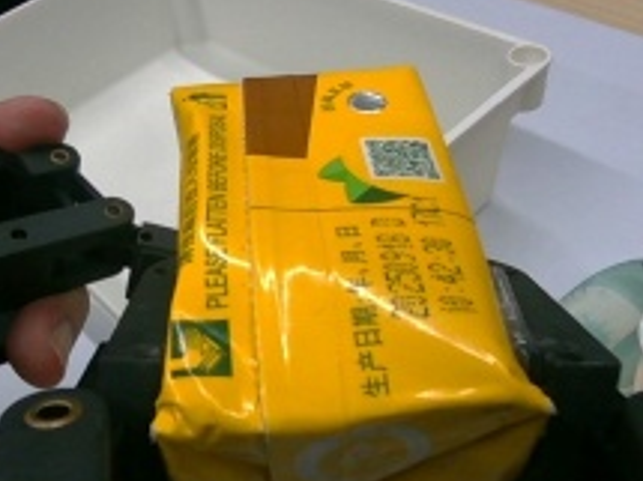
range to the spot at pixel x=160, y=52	0.484 m
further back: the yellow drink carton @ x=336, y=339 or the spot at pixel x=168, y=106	The spot at pixel x=168, y=106
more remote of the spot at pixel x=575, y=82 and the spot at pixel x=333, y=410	The spot at pixel x=575, y=82
